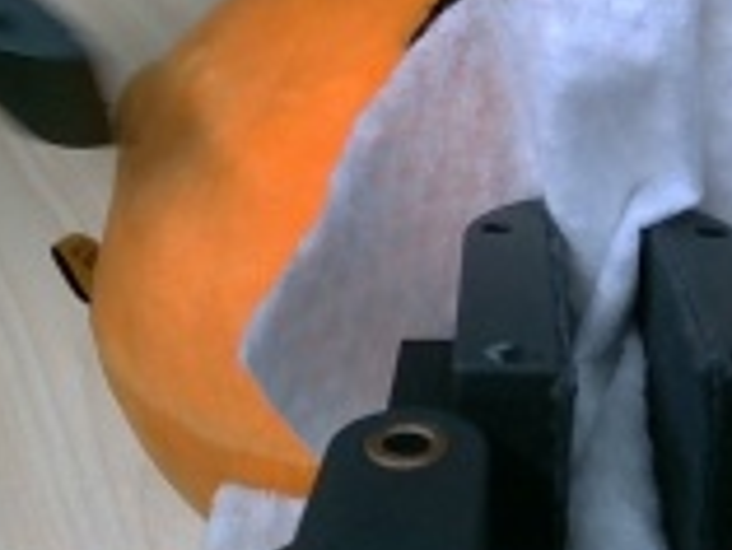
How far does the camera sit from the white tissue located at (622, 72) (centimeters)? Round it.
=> around 10 centimeters
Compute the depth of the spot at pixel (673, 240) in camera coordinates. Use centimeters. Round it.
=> around 9 centimeters
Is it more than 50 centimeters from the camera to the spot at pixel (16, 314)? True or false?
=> false
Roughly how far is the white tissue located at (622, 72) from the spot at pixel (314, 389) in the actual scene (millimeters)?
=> around 48 millimeters
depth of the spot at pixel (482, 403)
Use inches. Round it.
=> around 3 inches
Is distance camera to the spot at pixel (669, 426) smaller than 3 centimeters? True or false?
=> false
